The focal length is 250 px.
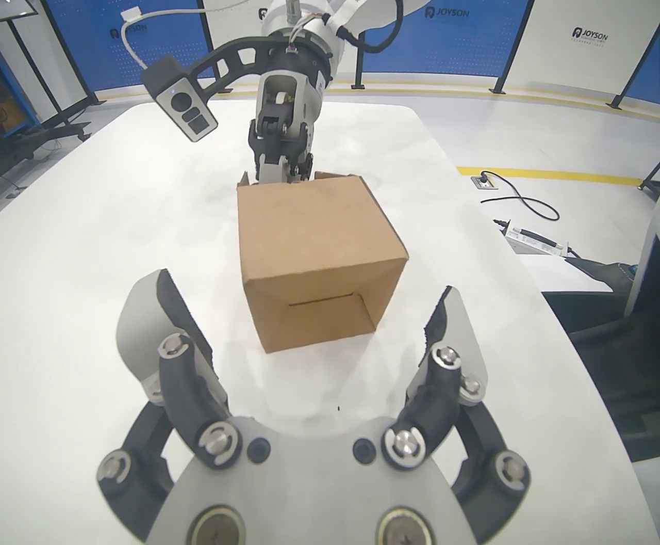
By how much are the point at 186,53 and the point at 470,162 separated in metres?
2.780

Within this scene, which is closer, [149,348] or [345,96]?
[149,348]

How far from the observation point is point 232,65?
8.74 inches

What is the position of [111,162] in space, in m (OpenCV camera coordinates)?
(-0.297, -0.166, 0.341)

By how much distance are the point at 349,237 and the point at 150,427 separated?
98mm

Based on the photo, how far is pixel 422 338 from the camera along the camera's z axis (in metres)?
0.179

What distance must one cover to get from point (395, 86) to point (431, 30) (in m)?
0.537

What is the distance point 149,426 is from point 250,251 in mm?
69

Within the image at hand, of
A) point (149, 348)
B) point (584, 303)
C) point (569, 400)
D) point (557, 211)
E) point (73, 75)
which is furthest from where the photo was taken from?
point (73, 75)

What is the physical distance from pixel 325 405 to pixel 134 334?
0.375ft

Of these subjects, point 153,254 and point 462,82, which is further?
point 462,82

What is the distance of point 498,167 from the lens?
4.834 ft

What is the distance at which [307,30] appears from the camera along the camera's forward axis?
192 millimetres

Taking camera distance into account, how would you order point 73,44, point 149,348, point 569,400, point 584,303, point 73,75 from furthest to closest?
1. point 73,75
2. point 73,44
3. point 584,303
4. point 569,400
5. point 149,348

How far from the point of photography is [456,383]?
0.075 metres

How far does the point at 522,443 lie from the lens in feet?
0.446

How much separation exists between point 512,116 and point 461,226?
8.929ft

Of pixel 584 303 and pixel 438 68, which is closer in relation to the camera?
pixel 584 303

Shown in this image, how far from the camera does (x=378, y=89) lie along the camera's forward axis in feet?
8.163

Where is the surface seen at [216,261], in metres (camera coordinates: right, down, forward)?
(-0.090, -0.014, 0.224)

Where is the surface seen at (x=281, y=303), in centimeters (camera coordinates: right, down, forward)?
(-1.6, 1.2, 11.5)

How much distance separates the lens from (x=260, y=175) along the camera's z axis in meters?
0.201

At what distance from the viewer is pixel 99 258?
225mm
